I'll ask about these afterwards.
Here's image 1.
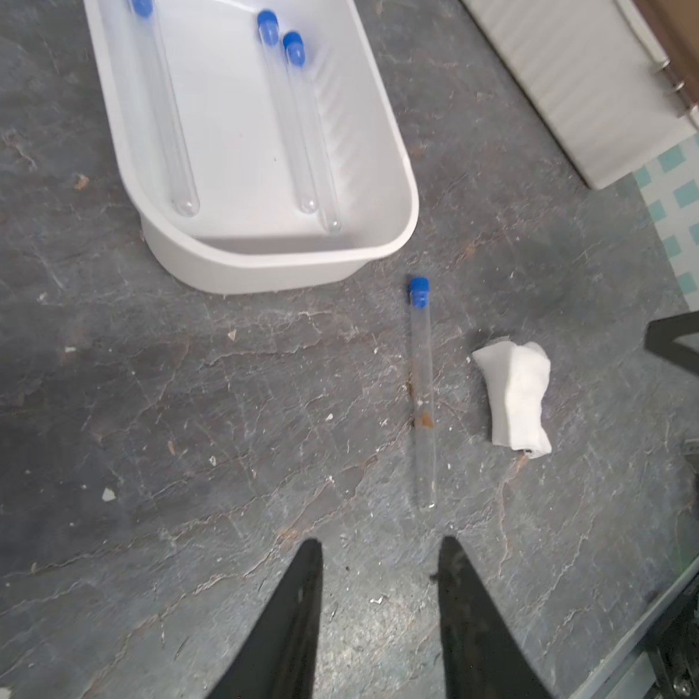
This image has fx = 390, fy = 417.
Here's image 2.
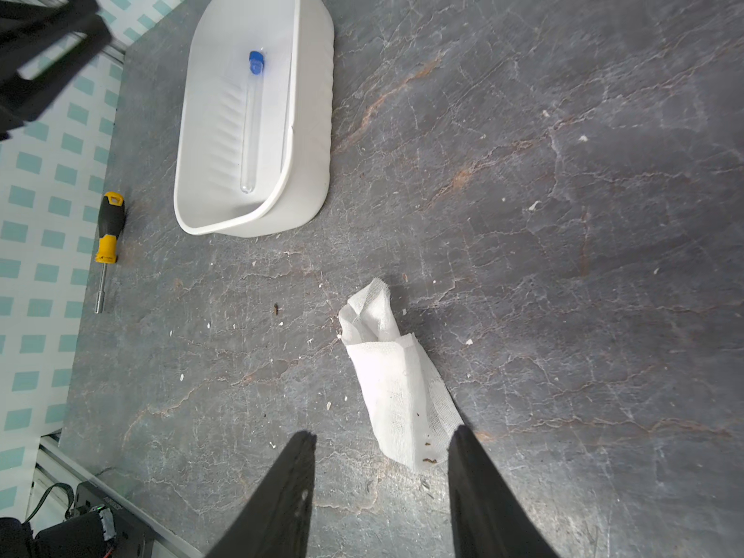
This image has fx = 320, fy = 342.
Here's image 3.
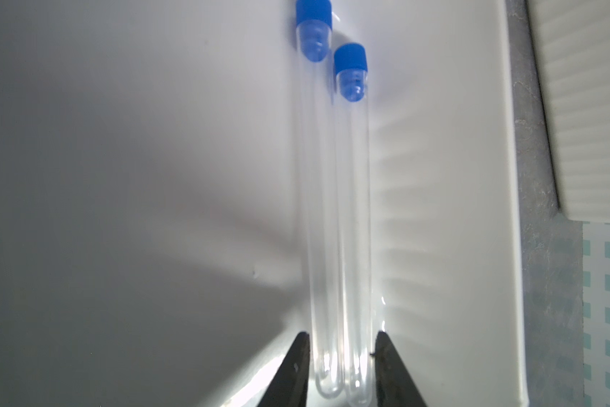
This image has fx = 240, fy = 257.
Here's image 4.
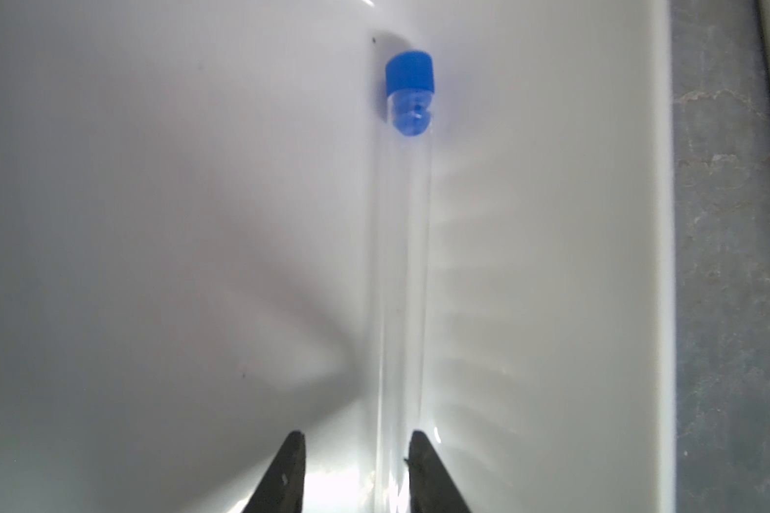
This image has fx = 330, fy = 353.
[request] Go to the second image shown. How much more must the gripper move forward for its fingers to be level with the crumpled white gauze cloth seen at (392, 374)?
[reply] 9.5 cm
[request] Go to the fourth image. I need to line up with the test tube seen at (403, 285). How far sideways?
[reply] right 1.8 cm
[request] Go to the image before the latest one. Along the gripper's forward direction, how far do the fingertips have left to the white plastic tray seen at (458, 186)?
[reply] 3.4 cm
